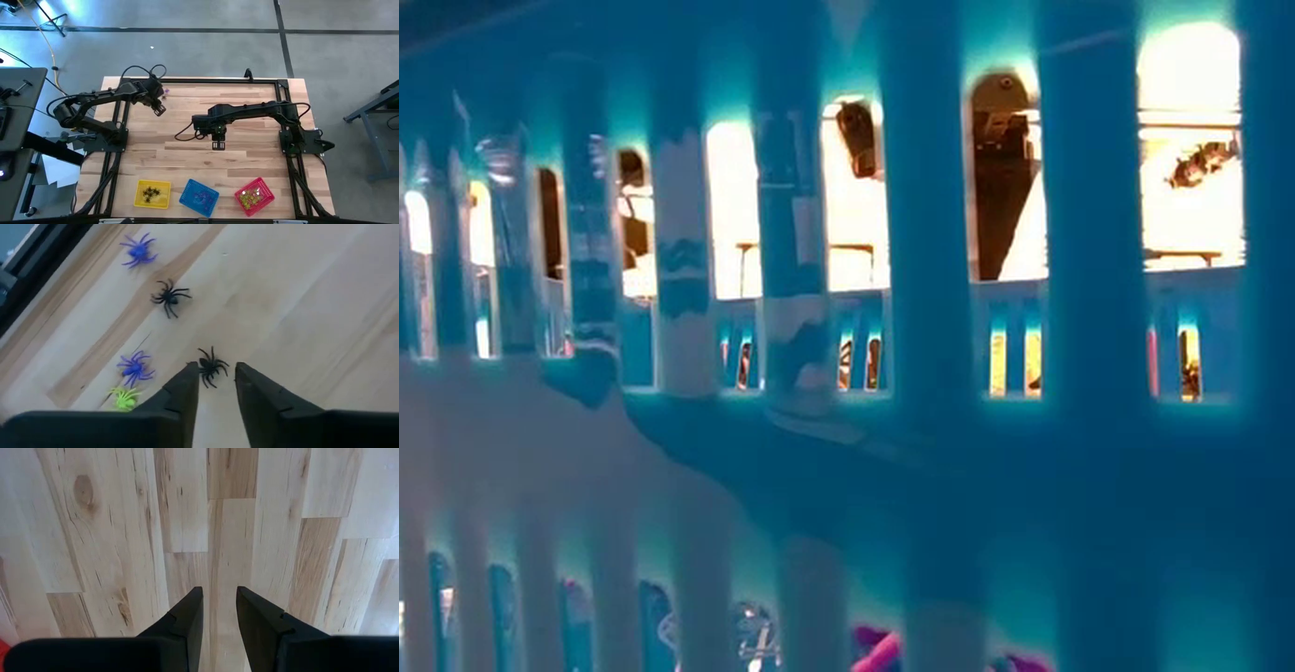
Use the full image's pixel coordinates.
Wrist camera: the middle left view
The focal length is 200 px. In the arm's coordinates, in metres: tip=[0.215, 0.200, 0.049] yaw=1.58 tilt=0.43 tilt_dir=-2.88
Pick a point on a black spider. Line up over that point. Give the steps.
Black spider: at (212, 367)
Spot straight below the gripper: (221, 365)
Gap right in the picture ≈ -0.008 m
Gap up in the picture ≈ -0.001 m
Picture right, in the arm's axes = (cos(yaw), sin(yaw)) = (cos(1.58), sin(1.58)) = (-0.009, 1.000)
Picture up, in the arm's axes = (-sin(yaw), cos(yaw)) = (-1.000, -0.009)
Move = gap right × picture right + gap up × picture up = -0.008 × (-0.009, 1.000) + (-0.001) × (-1.000, -0.009) = (0.001, -0.008) m
Target = tip + move = (0.215, 0.200) + (0.001, -0.008) = (0.216, 0.192) m
Distance to move = √(0.001² + (-0.008)²) = 0.008 m
Lined up before the move (within 0.02 m)? 0.008 < 0.02, so yes
